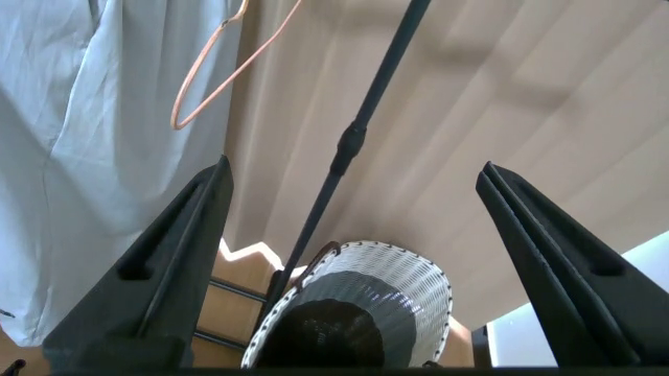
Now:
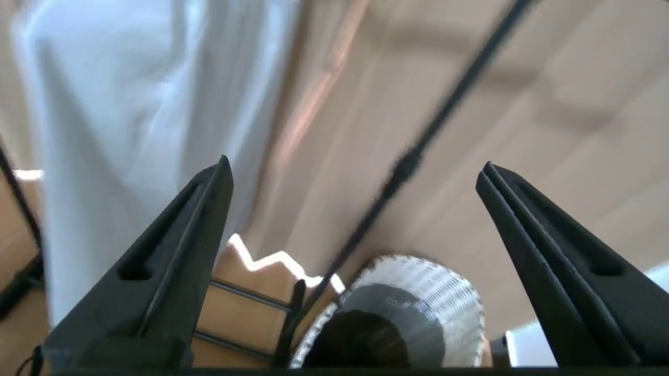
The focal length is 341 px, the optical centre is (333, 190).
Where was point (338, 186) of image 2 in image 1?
[308, 174]
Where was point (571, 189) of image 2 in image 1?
[537, 170]
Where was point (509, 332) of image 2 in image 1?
[490, 323]
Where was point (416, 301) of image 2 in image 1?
[388, 288]
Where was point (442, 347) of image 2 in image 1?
[414, 334]
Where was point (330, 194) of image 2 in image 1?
[302, 183]
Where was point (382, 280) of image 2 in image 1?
[352, 266]
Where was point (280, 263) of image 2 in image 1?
[259, 254]
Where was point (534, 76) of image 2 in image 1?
[488, 53]
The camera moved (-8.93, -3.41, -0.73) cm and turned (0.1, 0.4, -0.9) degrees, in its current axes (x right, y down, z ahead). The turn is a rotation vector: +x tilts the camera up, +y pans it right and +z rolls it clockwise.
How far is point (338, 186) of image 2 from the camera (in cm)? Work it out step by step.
Match in image 1: (308, 174)
Lens distortion: small
With the camera's turn undone = (308, 174) rotated by (-0.1, -0.4, 0.9) degrees = (306, 174)
Shift in x = 306 - 338 = -32 px
Pixels from centre = 306 - 333 = -27 px
Depth = (focal length × move right - pixels from centre × move ahead) / shift = (341 × (-8.93) - (-27) × (-0.73)) / (-32) = (-3045.13 - 19.71) / (-32) = -3064.84 / (-32) = 95.8 cm
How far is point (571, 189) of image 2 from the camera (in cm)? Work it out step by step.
Match in image 1: (537, 170)
Lens distortion: small
With the camera's turn undone = (537, 170) rotated by (-0.1, -0.4, 0.9) degrees = (534, 174)
Shift in x = 534 - 571 = -37 px
Pixels from centre = 534 - 333 = 201 px
Depth = (focal length × move right - pixels from centre × move ahead) / shift = (341 × (-8.93) - 201 × (-0.73)) / (-37) = (-3045.13 - (-146.73)) / (-37) = -2898.4 / (-37) = 78.3 cm
